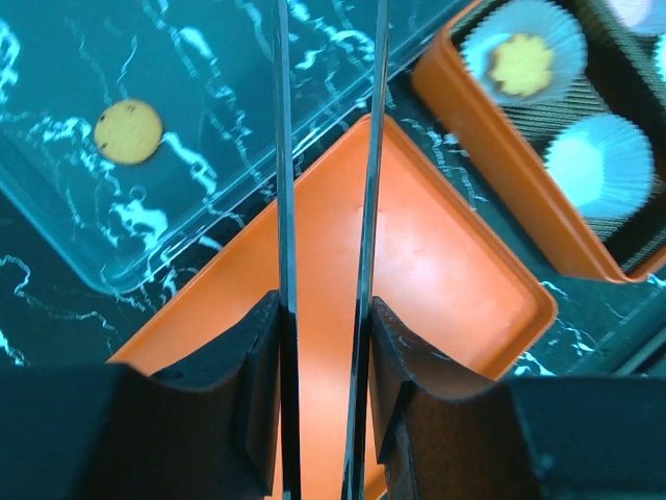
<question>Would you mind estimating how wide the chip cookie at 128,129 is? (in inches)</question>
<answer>1.8 inches</answer>
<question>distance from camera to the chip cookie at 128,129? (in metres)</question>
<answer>0.268 metres</answer>
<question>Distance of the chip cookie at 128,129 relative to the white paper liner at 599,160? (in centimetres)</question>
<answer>33.4 centimetres</answer>
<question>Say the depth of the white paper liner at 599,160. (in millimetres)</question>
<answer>295 millimetres</answer>
